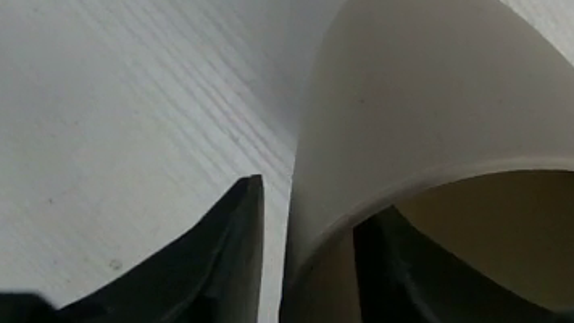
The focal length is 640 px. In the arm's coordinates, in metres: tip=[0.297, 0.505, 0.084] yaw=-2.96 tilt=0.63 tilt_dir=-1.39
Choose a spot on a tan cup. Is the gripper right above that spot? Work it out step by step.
Tan cup: pixel (449, 115)
Where the gripper would land: (303, 157)
Error right in the picture ≈ 0.027 m
Error up in the picture ≈ 0.020 m
Picture right, in the arm's axes = (cos(yaw), sin(yaw)) = (cos(-2.96), sin(-2.96)) = (-0.984, -0.181)
Picture up, in the arm's axes = (-sin(yaw), cos(yaw)) = (0.181, -0.984)
Move = error right · picture right + error up · picture up = 0.027 · (-0.984, -0.181) + 0.020 · (0.181, -0.984) = (-0.023, -0.025) m
Target = tip + move = (0.297, 0.505) + (-0.023, -0.025) = (0.274, 0.480) m
Distance to move = √((-0.023)² + (-0.025)²) = 0.034 m
Lined up (within 0.02 m)? 0.034 ≥ 0.02, so no
